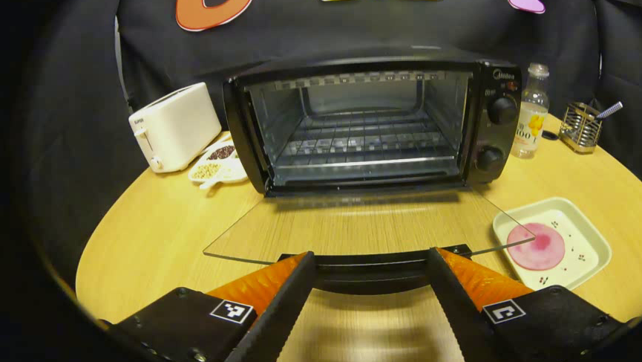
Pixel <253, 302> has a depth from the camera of 9.4 cm.
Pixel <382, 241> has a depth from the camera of 24.7 cm.
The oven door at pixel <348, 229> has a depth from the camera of 27.2 cm.
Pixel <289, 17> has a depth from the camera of 46.3 cm.
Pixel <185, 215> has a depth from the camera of 34.4 cm.
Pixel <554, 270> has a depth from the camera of 13.6 cm.
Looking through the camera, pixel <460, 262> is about 11.3 cm away.
